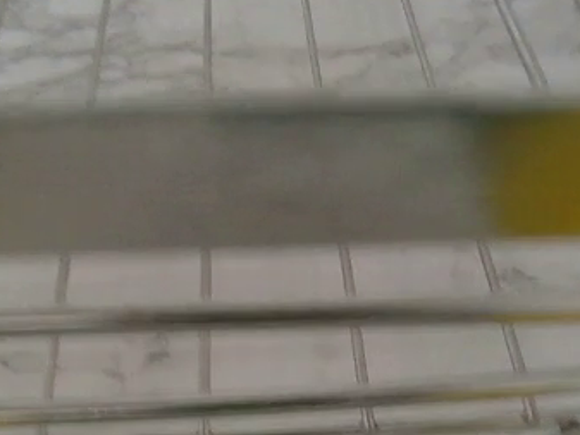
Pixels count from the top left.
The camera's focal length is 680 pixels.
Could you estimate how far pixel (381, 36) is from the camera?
about 24.5cm

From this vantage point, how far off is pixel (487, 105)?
about 4.4cm

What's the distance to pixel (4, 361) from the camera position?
about 15.4cm

